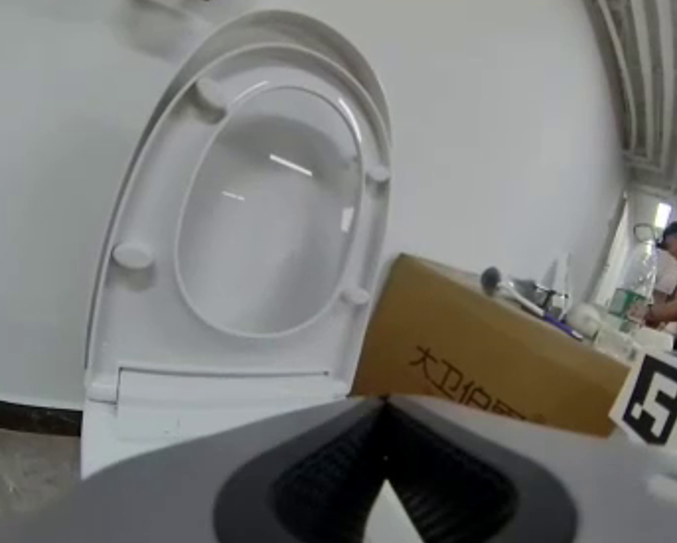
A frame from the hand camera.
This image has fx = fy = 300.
Query: How far off is the surface at (630, 354) from whoever took this picture?
A: 53 cm B: 34 cm
Result: A
Query: what is distance between the surface at (486, 401) and the surface at (587, 60)
A: 346 cm B: 204 cm
Result: B
Query: What is the distance between the camera and the surface at (587, 60)?
A: 39 cm B: 68 cm C: 118 cm D: 22 cm
Result: C
Query: Which is nearer in depth, the surface at (500, 255) or the surface at (334, 182)?
A: the surface at (500, 255) B: the surface at (334, 182)
Result: B
